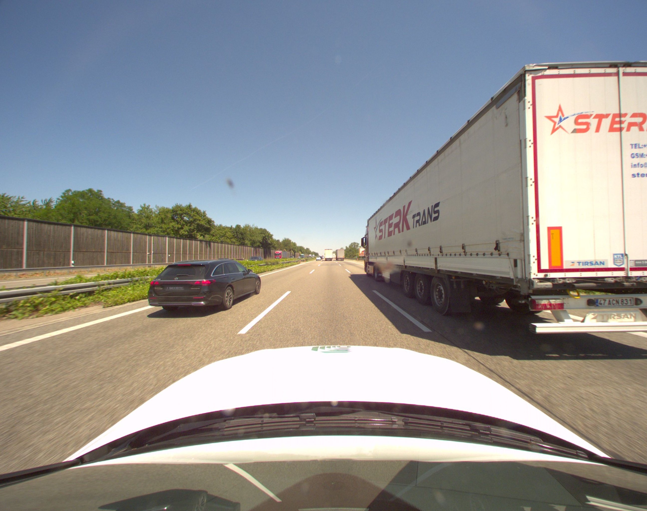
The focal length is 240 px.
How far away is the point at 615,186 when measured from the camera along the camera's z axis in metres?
2.52

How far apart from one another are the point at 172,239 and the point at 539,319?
4950 centimetres

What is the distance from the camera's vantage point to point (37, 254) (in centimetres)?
2365

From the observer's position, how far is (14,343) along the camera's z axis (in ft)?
14.7

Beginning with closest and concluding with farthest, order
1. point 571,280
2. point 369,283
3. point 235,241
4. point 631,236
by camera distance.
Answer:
1. point 631,236
2. point 571,280
3. point 369,283
4. point 235,241

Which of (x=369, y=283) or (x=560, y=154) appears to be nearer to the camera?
(x=560, y=154)

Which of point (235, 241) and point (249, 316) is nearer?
point (249, 316)

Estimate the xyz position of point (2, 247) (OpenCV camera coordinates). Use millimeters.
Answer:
(-28530, -566, 21187)

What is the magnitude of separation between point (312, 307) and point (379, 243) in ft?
22.6

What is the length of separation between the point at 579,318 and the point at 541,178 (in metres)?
3.62

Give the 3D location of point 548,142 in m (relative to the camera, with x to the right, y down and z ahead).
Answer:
(2.66, -1.33, 2.93)

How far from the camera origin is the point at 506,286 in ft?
15.0

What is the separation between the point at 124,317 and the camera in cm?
399

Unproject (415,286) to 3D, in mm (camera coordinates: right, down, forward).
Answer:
(2889, 1060, 8011)

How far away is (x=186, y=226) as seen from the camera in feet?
182

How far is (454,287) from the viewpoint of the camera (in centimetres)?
539

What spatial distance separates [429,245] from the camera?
6.48m

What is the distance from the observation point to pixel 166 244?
135ft

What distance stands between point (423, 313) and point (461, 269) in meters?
1.90

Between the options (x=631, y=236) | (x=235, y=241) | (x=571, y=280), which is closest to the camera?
(x=631, y=236)

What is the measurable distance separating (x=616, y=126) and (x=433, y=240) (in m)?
3.95

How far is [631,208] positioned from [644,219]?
0.62ft

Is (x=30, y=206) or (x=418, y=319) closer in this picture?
(x=418, y=319)
